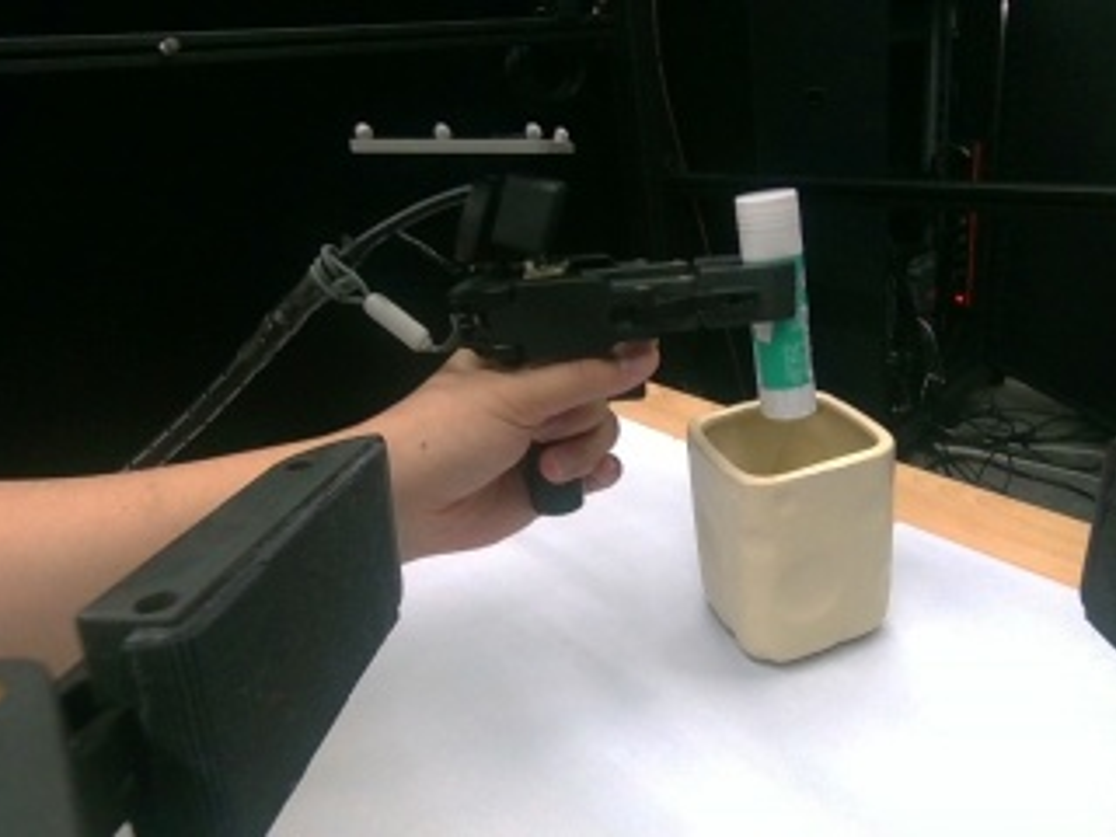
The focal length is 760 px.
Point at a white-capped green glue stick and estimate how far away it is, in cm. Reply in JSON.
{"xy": [772, 242], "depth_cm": 30.8}
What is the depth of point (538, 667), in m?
0.39
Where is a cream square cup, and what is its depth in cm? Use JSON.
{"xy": [793, 479], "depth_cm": 32.2}
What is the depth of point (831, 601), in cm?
35.7
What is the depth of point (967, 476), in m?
1.77
